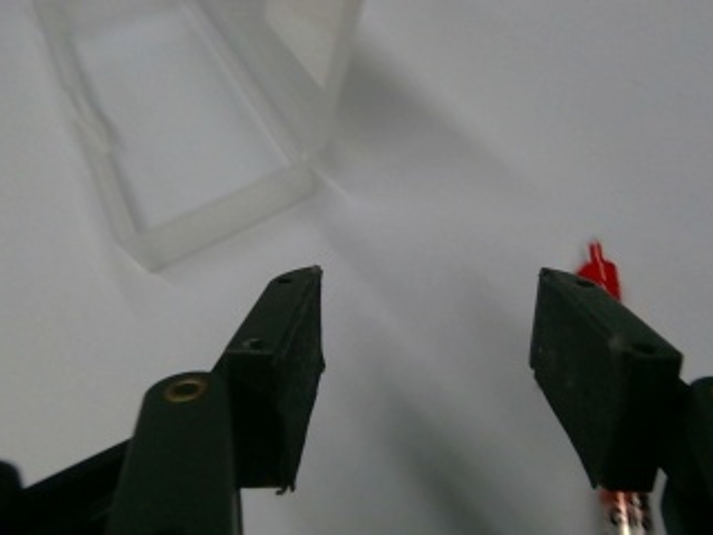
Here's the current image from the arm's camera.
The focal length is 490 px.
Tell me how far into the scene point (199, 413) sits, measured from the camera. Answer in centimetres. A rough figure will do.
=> 6 cm.
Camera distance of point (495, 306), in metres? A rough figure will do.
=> 0.16 m.
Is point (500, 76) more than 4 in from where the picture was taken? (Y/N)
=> Y.
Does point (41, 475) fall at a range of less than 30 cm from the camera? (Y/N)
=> Y.
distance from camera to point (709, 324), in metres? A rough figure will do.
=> 0.15 m.
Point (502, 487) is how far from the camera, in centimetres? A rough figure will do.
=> 13 cm.
